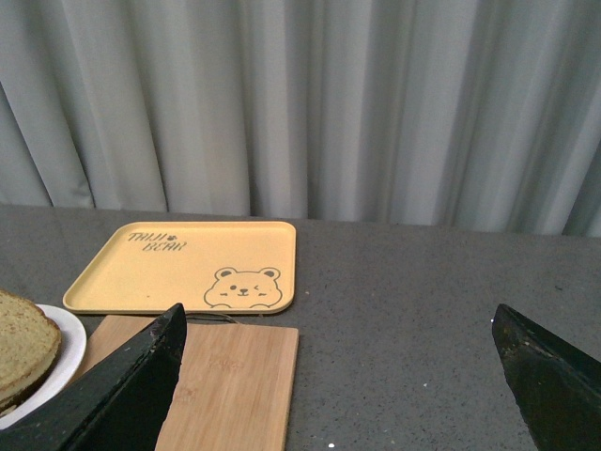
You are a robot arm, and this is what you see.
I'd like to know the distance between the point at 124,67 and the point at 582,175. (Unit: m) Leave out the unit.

0.77

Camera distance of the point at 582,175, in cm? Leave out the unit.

63

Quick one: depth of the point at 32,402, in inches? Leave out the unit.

14

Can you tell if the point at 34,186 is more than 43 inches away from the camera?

No

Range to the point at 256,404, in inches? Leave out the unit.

14

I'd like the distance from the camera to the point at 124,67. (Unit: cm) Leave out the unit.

59

